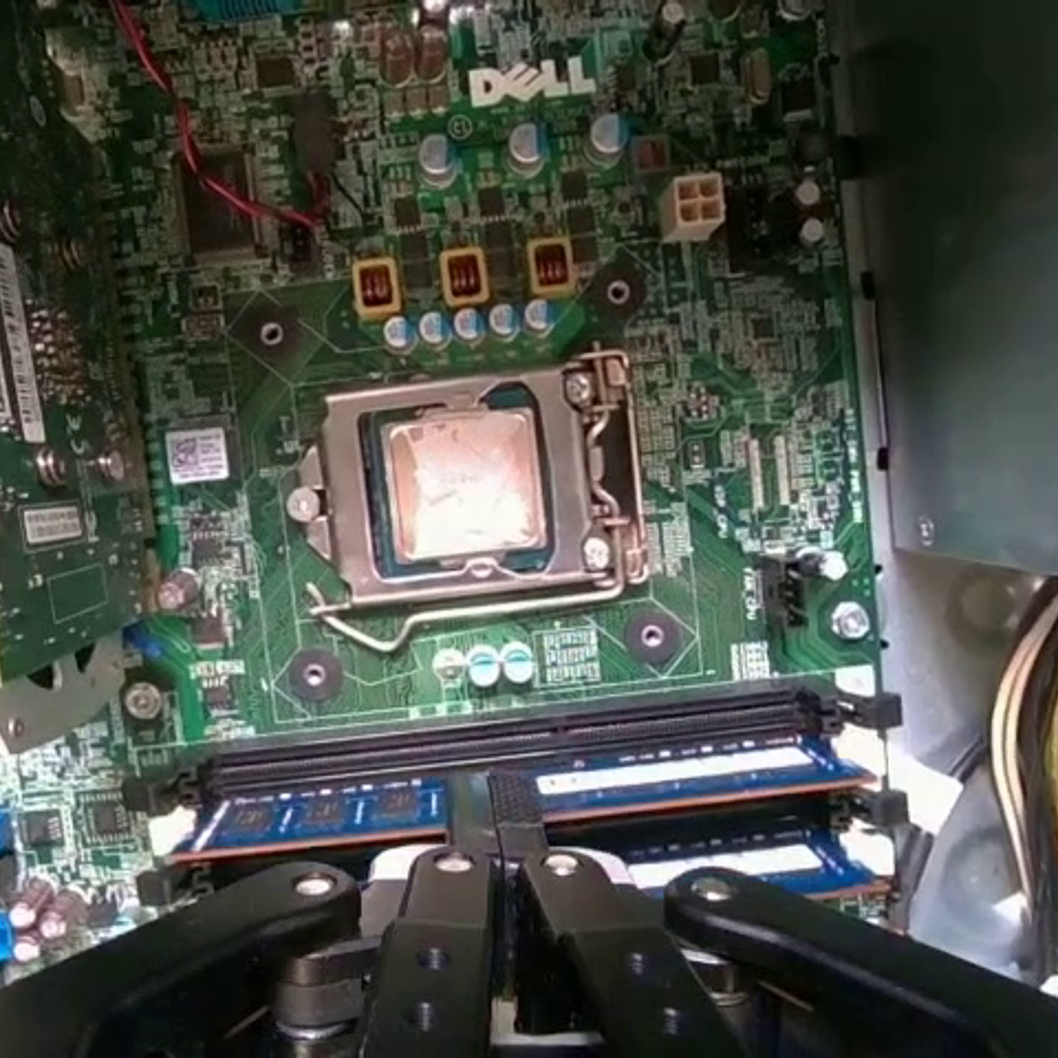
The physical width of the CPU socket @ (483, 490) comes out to 5.2cm.
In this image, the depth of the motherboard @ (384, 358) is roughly 18.8cm.
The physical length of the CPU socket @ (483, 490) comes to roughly 7.4cm.
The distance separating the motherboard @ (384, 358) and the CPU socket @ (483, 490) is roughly 3.6cm.
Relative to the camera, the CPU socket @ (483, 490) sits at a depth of 18.6cm.
